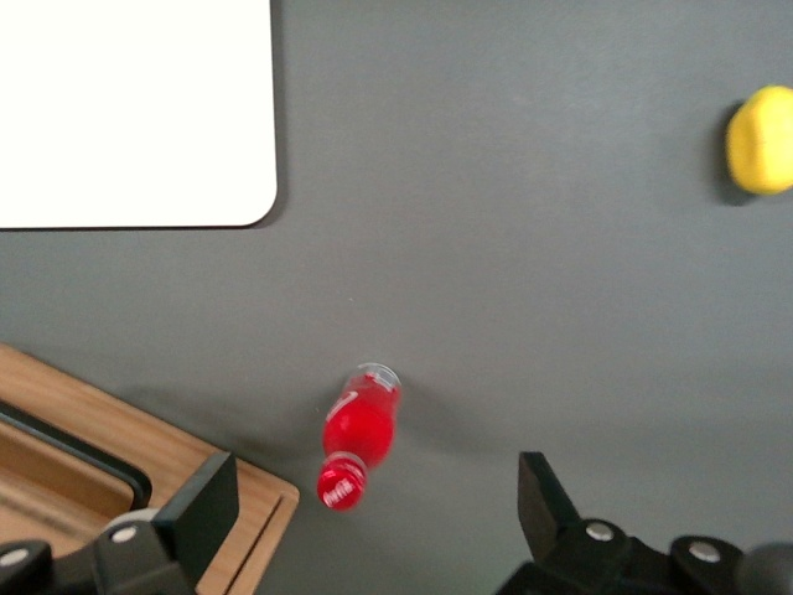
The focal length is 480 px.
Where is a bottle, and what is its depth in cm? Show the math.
Location: (362, 420)
Edge pixels: (323, 429), (390, 444)
Size in the image = √((390 − 323)² + (444 − 429)²) = 69 px
Physical size ≈ 4.7 cm
Distance from the camera = focal length × physical size ÷ size in the image = 480 × 4.7 ÷ 69 = 32.7 cm
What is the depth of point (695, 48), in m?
0.413
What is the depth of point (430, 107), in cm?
42.1
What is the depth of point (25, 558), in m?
0.090
